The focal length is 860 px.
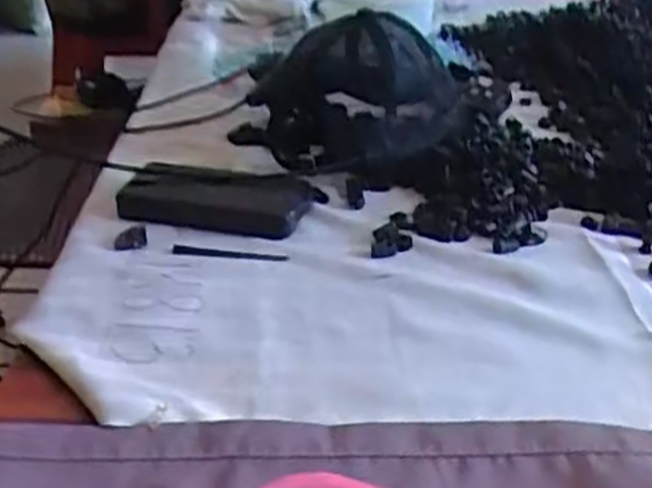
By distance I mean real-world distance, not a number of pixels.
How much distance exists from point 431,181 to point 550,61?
1.195 feet

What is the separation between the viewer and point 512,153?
0.786 m

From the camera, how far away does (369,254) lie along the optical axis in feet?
2.314

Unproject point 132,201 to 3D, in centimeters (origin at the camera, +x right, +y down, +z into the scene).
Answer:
(-16.4, -3.6, 73.2)

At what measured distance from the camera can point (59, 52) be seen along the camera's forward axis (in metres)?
2.079

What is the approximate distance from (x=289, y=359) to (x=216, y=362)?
0.049m

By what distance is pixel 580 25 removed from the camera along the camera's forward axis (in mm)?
1052

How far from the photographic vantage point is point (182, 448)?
0.499 metres

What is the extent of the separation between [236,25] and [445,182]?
0.675 metres

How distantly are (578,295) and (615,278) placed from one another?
4.3 centimetres

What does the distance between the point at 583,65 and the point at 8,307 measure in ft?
3.365

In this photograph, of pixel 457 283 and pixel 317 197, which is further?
pixel 317 197

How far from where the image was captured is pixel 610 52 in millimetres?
1027

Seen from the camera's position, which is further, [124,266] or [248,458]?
[124,266]

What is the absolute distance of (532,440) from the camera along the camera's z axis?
0.495 m

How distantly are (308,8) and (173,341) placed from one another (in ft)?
2.932

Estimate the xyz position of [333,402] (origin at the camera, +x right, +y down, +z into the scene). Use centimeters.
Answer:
(0.5, 9.9, 54.0)

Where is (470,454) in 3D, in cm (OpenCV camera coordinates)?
(8.3, 12.1, 49.2)

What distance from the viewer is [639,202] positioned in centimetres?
72.7

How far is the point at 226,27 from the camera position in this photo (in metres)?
1.345

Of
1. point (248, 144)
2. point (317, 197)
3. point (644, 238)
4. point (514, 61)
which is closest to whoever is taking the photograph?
point (644, 238)

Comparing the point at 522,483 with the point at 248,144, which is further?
the point at 248,144

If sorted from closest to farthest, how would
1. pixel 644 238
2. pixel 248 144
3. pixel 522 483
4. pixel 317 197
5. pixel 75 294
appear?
pixel 522 483 < pixel 75 294 < pixel 644 238 < pixel 317 197 < pixel 248 144
